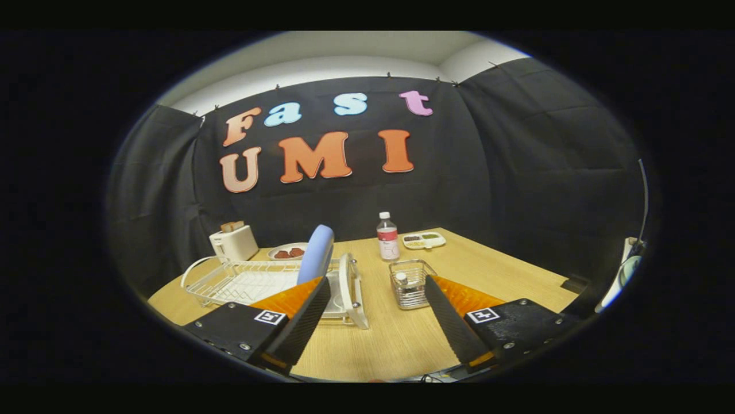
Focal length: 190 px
Q1. how far is the divided tray near (424,240) from the white toaster near (234,241) in real life
[inches] Round it. Leave out the unit.
A1. 29

Q2. Report the depth value at the white toaster near (234,241). [inches] Round it. Leave out the unit.
A2. 23

Q3. Looking at this photo, what's the depth of the divided tray near (424,240) in inches? Round it. Leave out the unit.
A3. 28

Q4. the depth at the point at (219,241) in inches? Round it. Leave out the unit.
A4. 21

Q5. please estimate depth for the point at (515,235)
[inches] Round it. Leave out the unit.
A5. 31

